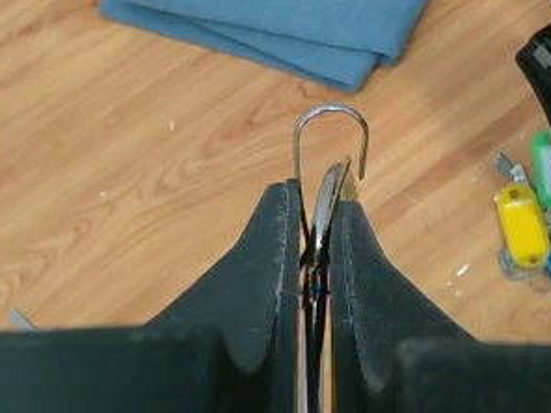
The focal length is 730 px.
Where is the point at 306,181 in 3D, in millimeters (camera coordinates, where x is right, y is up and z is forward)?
(20, 16, 458)

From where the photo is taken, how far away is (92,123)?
0.526m

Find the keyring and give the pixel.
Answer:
(522,226)

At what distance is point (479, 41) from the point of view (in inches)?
17.86

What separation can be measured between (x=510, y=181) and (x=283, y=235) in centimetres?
33.1

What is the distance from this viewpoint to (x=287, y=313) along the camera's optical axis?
8.7 centimetres

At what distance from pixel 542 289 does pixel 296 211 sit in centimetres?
30.1

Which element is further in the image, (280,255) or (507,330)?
(507,330)

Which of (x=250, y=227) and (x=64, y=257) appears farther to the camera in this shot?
(x=64, y=257)

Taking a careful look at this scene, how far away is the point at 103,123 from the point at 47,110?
2.02 inches

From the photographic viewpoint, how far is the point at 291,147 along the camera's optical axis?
0.469 meters

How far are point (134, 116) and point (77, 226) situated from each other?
0.085 metres

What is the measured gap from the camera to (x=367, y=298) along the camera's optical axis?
3.58 inches

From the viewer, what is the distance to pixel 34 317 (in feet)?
1.588

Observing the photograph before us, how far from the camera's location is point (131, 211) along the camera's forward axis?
0.490 metres

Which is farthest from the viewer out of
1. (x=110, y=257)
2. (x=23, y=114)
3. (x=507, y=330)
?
(x=23, y=114)

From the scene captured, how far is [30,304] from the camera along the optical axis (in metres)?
0.488

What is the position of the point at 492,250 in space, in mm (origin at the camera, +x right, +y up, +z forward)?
(122, -24, 407)
